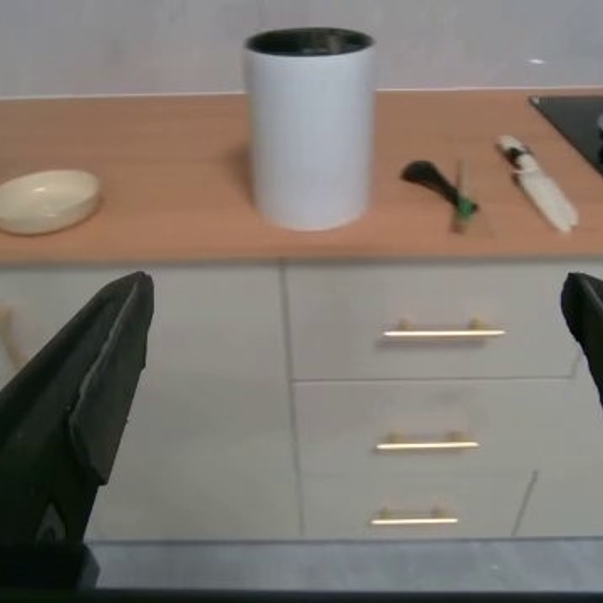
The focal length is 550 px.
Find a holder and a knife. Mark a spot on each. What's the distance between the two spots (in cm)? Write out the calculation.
Holder: at (310, 124), depth ≈ 54.1 cm
Knife: at (536, 181), depth ≈ 68.3 cm
Difference in the image plane ≈ 27.9 cm
Depth difference = 68.3 - 54.1 = 14.2 cm
Distance = √(difference in the image plane² + depth difference²) = √(27.9² + 14.2²) = 31.3 cm
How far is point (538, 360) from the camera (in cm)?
72.5
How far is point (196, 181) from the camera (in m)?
0.72
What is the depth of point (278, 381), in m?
0.75
